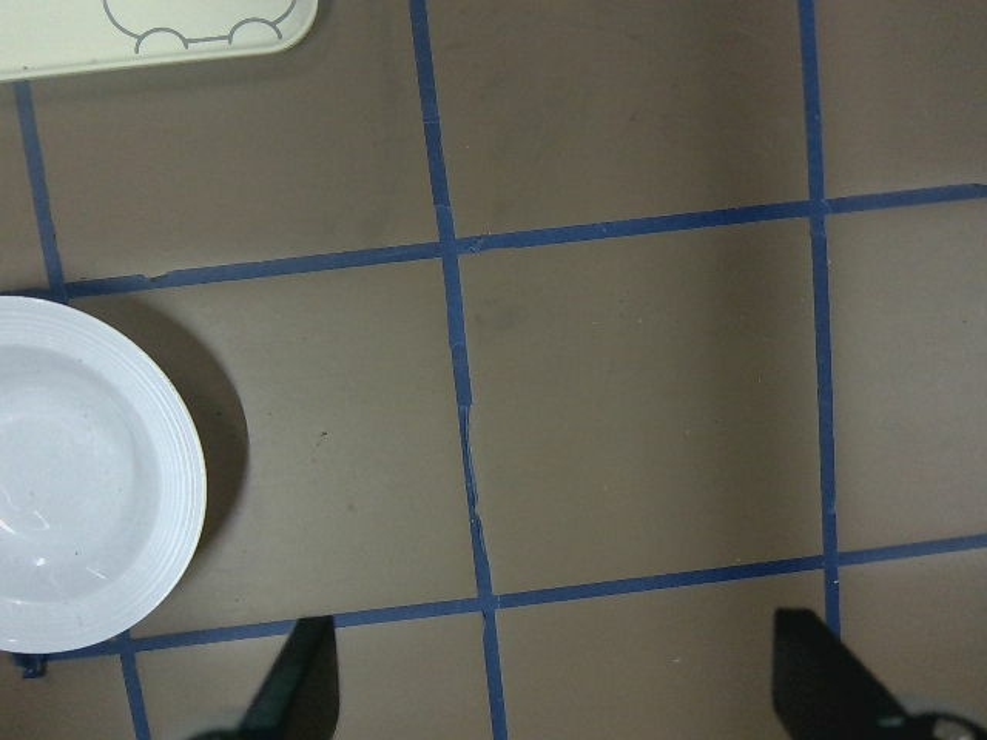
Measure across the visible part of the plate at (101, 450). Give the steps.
True size ≈ 19.9 cm
Edges: (103, 322), (103, 640)
Apparent size = 640 - 322 = 318 px
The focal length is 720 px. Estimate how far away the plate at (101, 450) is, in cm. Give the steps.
Distance from the camera = focal length × true size / apparent size = 720 × 19.9 / 318 = 45.1 cm
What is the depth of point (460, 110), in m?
0.443
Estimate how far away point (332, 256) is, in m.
0.452
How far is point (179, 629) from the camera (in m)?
0.482
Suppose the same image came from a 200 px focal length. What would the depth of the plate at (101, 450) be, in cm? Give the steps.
Distance from the camera = focal length × true size / apparent size = 200 × 19.9 / 318 = 12.5 cm
